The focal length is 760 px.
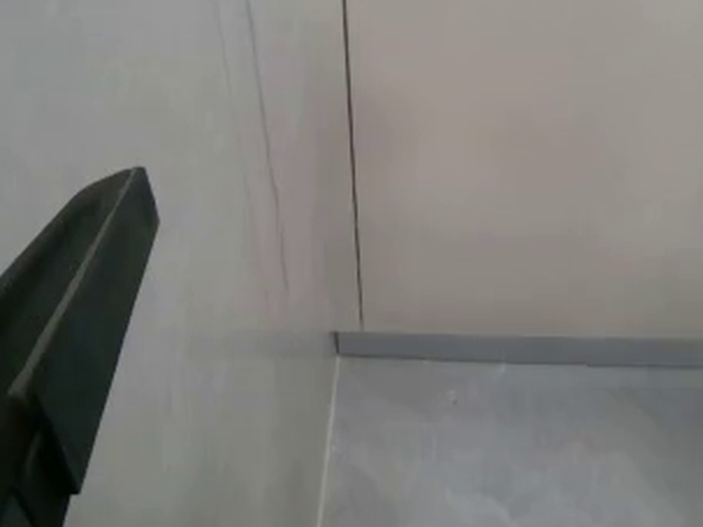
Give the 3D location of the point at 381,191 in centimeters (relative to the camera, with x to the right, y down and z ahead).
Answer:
(2.7, -6.2, 65.7)

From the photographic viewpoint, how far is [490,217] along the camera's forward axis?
672 millimetres

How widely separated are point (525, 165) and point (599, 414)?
343 millimetres

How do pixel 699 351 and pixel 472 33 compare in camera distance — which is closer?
pixel 472 33

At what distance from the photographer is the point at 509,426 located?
0.82 meters

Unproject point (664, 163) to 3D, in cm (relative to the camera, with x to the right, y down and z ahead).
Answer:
(26.2, -8.3, 62.1)

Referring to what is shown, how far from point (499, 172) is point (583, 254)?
0.418 ft

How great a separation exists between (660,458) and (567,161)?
0.37 meters

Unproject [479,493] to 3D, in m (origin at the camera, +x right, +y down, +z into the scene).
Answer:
(0.129, 0.231, 0.775)

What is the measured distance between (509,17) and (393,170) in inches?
6.40

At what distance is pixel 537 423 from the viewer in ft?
2.71

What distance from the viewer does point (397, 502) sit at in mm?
767

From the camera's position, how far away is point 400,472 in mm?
790

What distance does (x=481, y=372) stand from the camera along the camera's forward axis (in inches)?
34.26

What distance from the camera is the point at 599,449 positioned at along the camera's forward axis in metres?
0.80

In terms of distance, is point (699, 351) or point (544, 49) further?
point (699, 351)

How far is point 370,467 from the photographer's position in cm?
79.2

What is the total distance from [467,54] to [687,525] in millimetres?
517

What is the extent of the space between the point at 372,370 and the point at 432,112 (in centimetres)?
36.6

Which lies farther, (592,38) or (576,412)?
(576,412)

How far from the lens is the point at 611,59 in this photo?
22.02 inches
